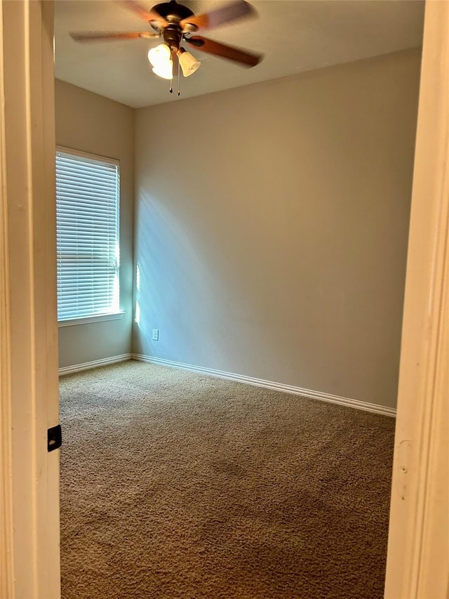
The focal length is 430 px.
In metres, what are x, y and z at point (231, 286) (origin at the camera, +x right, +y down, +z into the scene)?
(0.07, -0.13, 4.30)

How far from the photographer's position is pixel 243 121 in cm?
409

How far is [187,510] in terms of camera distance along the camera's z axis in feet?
7.24

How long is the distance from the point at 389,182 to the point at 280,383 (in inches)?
79.4

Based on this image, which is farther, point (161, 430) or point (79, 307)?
point (79, 307)

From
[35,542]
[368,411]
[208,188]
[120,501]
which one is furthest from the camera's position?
[208,188]

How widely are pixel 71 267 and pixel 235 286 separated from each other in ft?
5.59

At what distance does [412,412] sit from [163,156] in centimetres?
452

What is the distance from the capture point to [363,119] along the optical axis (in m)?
3.46

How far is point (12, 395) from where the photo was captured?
0.86 metres

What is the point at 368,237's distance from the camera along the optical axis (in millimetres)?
3525

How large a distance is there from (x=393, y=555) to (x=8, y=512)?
74 cm

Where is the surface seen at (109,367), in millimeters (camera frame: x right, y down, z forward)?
(-1272, 755, 4730)

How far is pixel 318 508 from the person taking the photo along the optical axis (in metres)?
2.26

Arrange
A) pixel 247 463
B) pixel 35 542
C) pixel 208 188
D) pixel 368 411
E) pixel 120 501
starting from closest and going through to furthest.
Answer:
pixel 35 542 → pixel 120 501 → pixel 247 463 → pixel 368 411 → pixel 208 188

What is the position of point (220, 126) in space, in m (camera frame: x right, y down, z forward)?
(-0.04, -1.72, 4.23)

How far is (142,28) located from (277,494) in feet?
10.6

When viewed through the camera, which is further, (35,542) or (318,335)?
(318,335)

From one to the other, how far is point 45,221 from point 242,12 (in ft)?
6.69

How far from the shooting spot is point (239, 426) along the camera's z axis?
3.26 m

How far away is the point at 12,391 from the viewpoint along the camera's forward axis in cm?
86

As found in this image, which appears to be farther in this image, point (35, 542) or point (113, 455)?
point (113, 455)

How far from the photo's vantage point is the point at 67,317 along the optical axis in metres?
4.41
